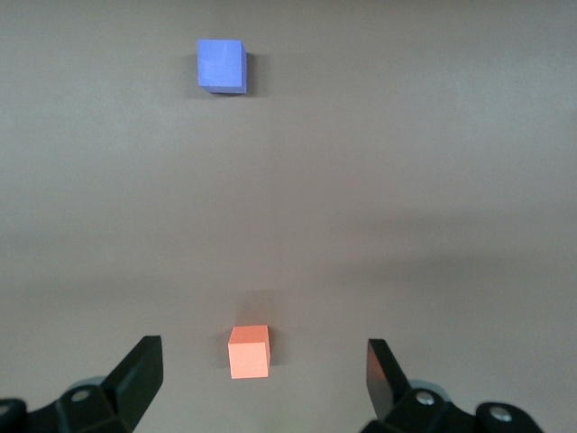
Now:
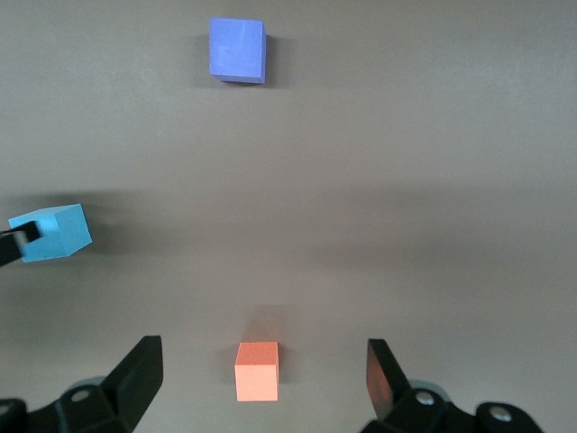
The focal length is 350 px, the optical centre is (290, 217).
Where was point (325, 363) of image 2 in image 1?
[312, 344]
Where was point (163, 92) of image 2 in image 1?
[160, 104]
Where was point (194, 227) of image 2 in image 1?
[189, 221]
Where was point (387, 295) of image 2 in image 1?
[364, 277]
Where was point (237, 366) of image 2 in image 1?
[230, 345]
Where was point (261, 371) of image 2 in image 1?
[252, 349]
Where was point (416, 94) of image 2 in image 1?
[378, 97]
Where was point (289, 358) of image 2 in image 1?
[279, 340]
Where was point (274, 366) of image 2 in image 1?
[264, 344]
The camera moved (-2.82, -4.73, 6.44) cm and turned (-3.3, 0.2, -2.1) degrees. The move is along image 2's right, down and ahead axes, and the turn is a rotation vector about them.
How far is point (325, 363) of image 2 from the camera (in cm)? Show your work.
Match in image 1: (312, 344)
Lens distortion: small
With the camera's turn undone = (312, 344) rotated by (3.3, -0.2, 2.1) degrees = (306, 322)
Parallax in y = 322 - 363 = -41 px
Pixels from centre = 322 - 217 = 105 px
Depth = (focal length * move down - pixels from centre * move ahead) / parallax = (350 * (-4.73) - 105 * 6.44) / (-41) = (-1655.5 - 676.2) / (-41) = -2331.7 / (-41) = 56.9 cm
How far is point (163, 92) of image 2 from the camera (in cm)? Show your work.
Match in image 1: (160, 104)
Lens distortion: small
With the camera's turn undone = (160, 104) rotated by (3.3, -0.2, 2.1) degrees = (161, 76)
Parallax in y = 76 - 92 = -16 px
Pixels from centre = 76 - 217 = -141 px
Depth = (focal length * move down - pixels from centre * move ahead) / parallax = (350 * (-4.73) - (-141) * 6.44) / (-16) = (-1655.5 - (-908.04)) / (-16) = -747.46 / (-16) = 46.7 cm
